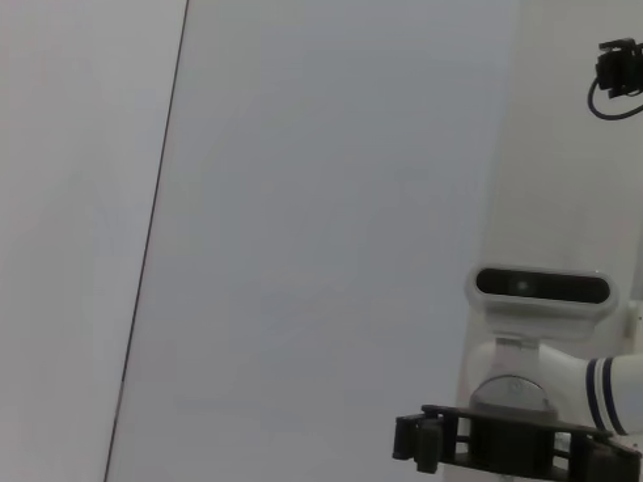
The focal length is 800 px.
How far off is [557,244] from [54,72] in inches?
55.52

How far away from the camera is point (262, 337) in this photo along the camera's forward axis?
0.96 metres

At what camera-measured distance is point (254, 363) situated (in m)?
0.96

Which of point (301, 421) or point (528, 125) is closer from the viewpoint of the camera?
point (301, 421)

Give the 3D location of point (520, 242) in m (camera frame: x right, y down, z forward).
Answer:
(0.476, 0.005, 1.904)

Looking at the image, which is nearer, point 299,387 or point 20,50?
point 20,50

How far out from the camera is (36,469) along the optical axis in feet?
2.63

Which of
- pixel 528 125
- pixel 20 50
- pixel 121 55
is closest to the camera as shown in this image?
pixel 20 50

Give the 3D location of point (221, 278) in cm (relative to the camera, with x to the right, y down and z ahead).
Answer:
(-12.2, 4.6, 97.6)

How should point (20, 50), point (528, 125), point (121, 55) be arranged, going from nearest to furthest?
point (20, 50)
point (121, 55)
point (528, 125)

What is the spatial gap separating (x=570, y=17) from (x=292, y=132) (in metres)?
1.21

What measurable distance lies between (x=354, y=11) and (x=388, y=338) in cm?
39.9

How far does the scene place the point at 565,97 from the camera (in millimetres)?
1912

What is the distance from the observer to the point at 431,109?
3.151 feet

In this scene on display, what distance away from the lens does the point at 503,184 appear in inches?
75.54

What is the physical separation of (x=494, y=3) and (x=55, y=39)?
509mm

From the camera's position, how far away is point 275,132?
0.98 meters

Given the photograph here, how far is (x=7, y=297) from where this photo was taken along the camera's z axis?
28.43 inches

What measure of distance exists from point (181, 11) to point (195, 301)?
0.35m

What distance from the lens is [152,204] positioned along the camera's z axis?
38.79 inches

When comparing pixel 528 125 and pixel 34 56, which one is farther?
pixel 528 125

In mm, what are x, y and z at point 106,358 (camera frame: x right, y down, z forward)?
(-245, 134, 920)

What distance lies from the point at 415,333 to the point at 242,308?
0.692ft
